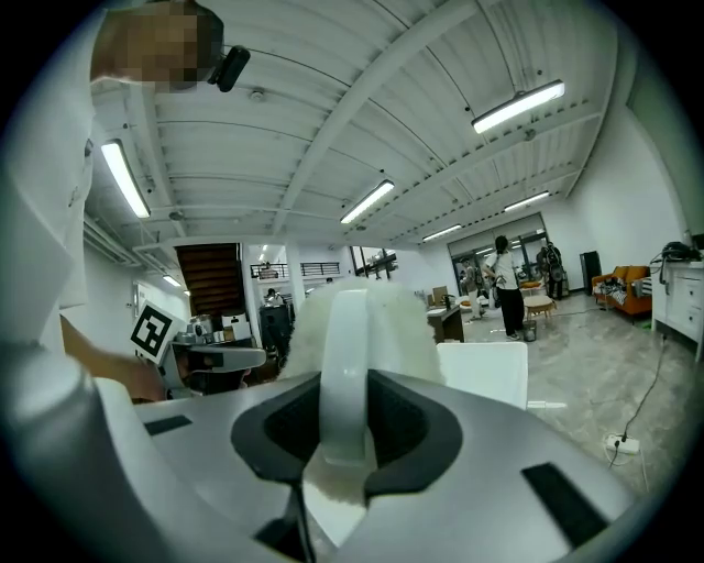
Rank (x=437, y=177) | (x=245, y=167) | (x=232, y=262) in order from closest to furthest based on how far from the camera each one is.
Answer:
(x=245, y=167)
(x=437, y=177)
(x=232, y=262)

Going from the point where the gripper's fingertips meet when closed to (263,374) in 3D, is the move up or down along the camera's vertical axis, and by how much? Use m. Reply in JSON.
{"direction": "down", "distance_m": 1.423}

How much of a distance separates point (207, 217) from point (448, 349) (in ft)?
12.12

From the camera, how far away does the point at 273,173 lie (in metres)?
1.77

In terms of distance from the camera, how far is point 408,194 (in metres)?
2.67

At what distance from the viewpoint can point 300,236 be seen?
11.291 feet

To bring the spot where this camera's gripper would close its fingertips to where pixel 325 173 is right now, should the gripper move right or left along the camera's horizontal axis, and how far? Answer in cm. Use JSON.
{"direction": "left", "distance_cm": 36.2}

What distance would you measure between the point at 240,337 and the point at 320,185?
256.6 centimetres

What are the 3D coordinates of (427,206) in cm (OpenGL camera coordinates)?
(167.0, 179.8, -328.9)

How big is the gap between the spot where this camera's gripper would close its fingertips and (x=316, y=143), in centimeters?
210.3

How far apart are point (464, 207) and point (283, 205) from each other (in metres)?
4.03

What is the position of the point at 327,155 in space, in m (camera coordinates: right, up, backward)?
(-0.301, 1.609, -1.709)

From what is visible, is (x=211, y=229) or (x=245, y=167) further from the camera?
(x=211, y=229)

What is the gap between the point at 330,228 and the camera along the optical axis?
3.72 metres

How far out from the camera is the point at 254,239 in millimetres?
2859

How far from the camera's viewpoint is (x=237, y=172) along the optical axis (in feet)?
5.07

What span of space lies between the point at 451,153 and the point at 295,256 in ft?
10.68

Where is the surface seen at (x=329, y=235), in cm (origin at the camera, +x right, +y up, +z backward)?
(-54.5, 124.4, -390.6)

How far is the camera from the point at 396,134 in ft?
4.94

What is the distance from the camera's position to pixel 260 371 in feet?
7.94

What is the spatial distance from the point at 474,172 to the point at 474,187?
1.863 feet

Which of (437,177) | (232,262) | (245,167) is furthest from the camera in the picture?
(232,262)

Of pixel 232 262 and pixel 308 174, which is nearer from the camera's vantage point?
pixel 308 174

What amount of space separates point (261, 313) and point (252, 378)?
1207 mm

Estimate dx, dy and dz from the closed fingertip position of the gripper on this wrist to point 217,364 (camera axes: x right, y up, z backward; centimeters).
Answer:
(-16.6, -4.6, -6.1)

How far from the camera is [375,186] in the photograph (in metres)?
2.46
